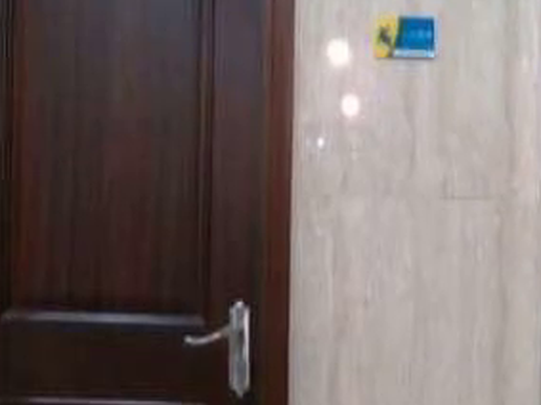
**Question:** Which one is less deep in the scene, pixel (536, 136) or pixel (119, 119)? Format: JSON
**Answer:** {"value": "pixel (536, 136)"}

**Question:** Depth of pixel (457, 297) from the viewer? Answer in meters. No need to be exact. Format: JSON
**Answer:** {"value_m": 1.2}

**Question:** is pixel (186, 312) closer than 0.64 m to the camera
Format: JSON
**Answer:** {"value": false}

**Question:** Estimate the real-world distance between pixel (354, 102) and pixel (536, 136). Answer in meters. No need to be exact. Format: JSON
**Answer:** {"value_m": 0.4}

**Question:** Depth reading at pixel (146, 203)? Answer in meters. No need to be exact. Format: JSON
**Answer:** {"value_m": 1.4}

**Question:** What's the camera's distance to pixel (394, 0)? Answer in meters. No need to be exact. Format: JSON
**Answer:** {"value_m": 1.3}

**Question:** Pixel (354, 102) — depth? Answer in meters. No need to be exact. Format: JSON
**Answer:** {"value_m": 1.3}

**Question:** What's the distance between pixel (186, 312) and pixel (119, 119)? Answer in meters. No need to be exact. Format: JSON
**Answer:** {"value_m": 0.4}

